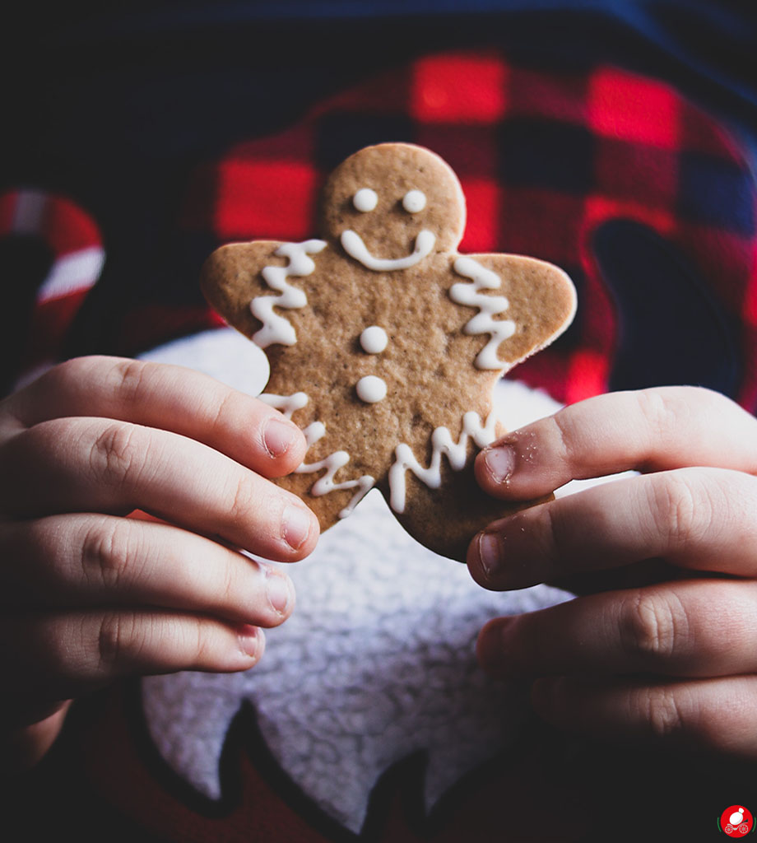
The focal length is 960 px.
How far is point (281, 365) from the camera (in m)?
0.17
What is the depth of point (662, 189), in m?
0.23
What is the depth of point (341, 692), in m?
0.20
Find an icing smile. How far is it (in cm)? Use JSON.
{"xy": [387, 263], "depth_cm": 16.9}
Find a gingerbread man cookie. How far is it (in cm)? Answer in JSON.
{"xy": [390, 342], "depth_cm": 16.8}
